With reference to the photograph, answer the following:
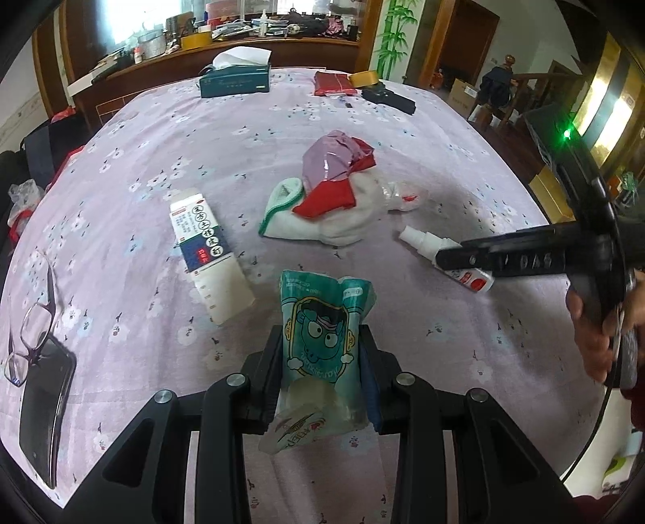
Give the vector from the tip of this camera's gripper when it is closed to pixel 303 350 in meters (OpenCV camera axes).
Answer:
(-0.007, 0.000, -0.029)

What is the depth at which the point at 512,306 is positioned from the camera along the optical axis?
0.201m

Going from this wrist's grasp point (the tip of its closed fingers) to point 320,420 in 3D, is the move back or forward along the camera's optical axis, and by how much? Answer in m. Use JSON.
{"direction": "back", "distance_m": 0.040}

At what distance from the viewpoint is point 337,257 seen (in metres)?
0.211

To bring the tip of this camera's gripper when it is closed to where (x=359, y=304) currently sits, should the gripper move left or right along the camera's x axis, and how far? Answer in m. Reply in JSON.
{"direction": "right", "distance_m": 0.018}

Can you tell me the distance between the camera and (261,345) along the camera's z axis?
0.167 meters

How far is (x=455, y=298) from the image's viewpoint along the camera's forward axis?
0.201 metres

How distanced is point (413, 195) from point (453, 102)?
11.992 feet

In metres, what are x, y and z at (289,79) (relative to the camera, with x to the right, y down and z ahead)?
(-0.071, -0.424, 0.436)

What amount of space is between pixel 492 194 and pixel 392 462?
0.367 meters

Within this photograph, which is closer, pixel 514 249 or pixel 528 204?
pixel 514 249

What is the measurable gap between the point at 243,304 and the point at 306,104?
1.273 feet

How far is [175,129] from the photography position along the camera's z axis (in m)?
0.311

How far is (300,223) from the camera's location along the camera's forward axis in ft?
0.615

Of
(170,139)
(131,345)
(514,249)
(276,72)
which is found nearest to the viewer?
(514,249)

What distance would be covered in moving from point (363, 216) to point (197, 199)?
5.49 inches

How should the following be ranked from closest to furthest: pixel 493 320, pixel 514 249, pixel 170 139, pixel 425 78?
1. pixel 514 249
2. pixel 493 320
3. pixel 170 139
4. pixel 425 78

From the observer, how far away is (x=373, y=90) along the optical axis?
406 mm

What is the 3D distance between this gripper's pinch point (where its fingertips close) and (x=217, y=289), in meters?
0.075

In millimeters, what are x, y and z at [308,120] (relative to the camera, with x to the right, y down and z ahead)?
(-20, -232, 340)

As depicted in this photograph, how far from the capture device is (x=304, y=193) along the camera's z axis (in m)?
0.183

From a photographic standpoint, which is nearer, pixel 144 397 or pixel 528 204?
pixel 144 397

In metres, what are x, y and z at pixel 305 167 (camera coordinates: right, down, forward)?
(-0.012, -0.077, 0.179)

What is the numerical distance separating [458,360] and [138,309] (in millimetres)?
269

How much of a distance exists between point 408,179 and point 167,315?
29.8cm

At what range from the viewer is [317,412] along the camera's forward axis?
9.1 centimetres
